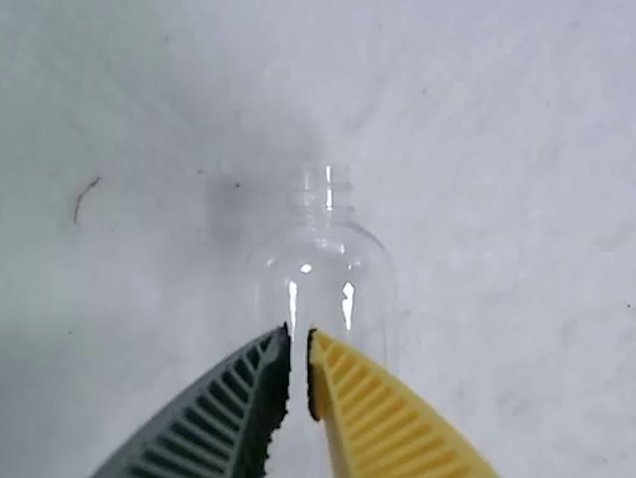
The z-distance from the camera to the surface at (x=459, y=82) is 0.19 m.
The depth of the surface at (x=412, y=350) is 0.18 m.
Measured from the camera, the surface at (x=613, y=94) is 0.20 m away.
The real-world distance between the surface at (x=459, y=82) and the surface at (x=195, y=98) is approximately 0.09 m.
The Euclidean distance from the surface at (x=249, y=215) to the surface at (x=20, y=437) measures 0.10 m.
